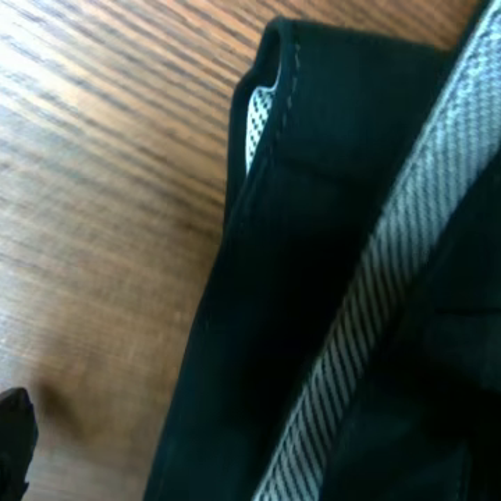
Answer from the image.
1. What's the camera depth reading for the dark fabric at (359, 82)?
about 8 centimetres
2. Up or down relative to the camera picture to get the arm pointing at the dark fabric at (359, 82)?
up
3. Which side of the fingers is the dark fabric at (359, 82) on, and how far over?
right 2 centimetres
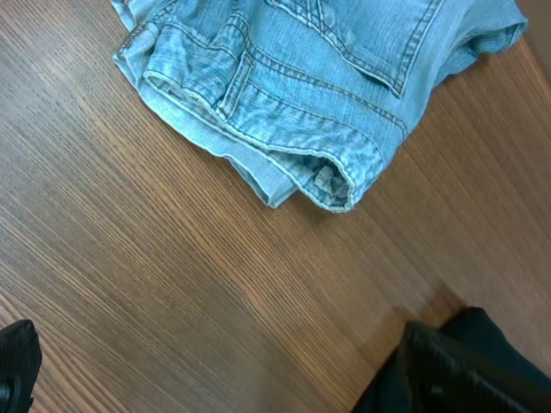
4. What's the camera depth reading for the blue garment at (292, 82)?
about 27 centimetres
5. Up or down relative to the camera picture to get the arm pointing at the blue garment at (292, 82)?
up
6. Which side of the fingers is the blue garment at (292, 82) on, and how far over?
right 5 centimetres
